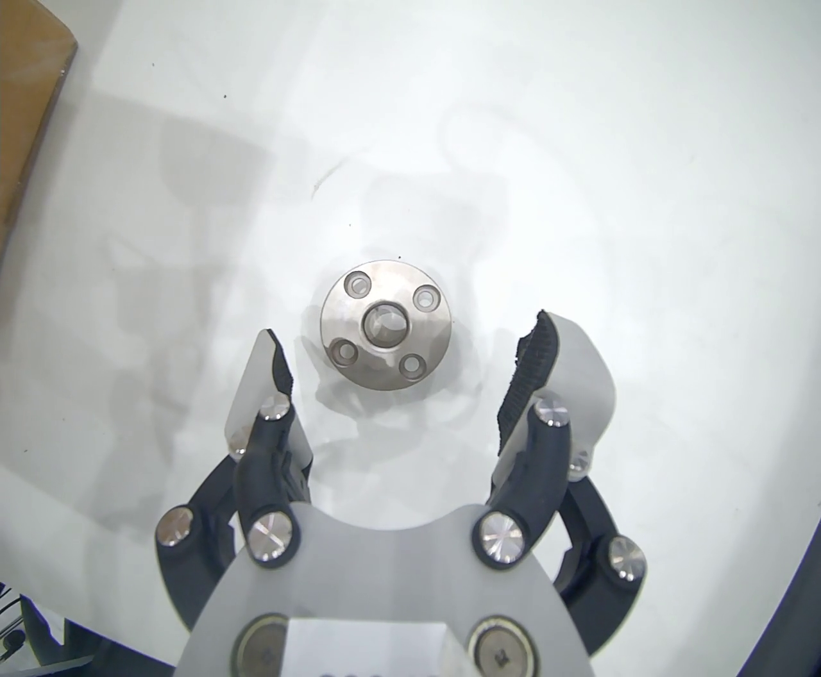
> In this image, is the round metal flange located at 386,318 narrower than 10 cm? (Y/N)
Y.
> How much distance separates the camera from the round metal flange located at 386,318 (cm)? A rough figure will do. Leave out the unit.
13
